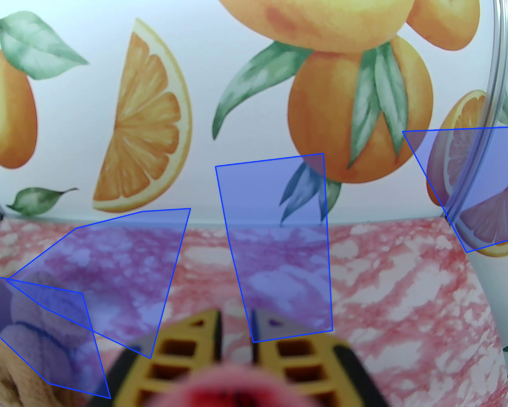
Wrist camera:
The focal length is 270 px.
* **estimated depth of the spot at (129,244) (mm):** 438
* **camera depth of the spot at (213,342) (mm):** 68
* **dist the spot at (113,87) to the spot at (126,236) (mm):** 265
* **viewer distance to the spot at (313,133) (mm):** 388
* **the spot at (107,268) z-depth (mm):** 393
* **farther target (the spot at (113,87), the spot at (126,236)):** spot at (126,236)
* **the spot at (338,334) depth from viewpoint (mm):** 303
